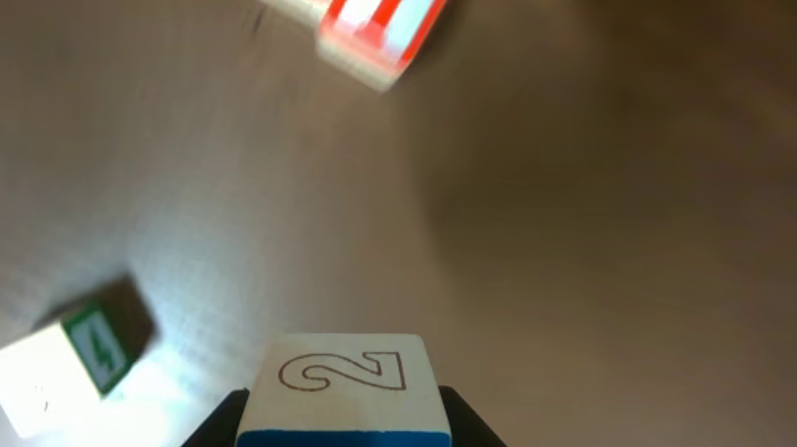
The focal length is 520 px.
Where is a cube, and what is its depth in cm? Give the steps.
Position in the image: (56, 370)
Endpoints: (39, 331), (80, 414)
Apparent size = sqrt((80 - 39)^2 + (414 - 331)^2) = 93 px
Real size: about 3.1 cm
Depth = focal length * real size / apparent size = 520 * 3.1 / 93 = 17.3 cm
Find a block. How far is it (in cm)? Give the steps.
Position in the image: (343, 436)
Endpoints: (239, 430), (448, 430)
Apparent size = 448 - 239 = 209 px
Real size: about 2.9 cm
Depth = focal length * real size / apparent size = 520 * 2.9 / 209 = 7.2 cm
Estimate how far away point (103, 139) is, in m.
0.184
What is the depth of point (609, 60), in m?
0.182
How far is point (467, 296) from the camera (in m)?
0.195
